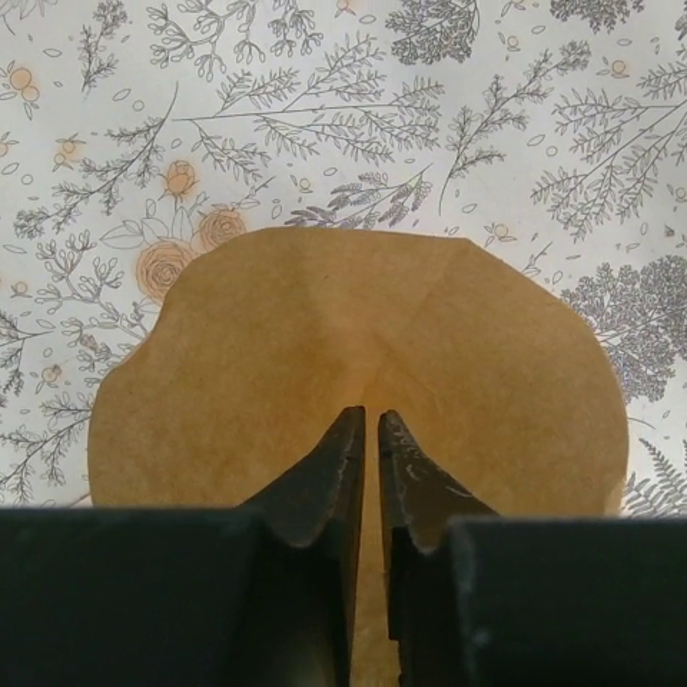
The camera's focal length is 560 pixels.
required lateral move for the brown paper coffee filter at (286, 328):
left
